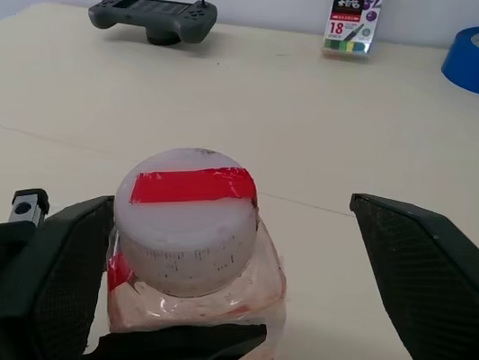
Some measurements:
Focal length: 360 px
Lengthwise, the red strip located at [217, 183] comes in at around 31 millimetres.
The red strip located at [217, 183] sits 91 millimetres from the camera.
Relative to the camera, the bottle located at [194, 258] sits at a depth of 82 millimetres.
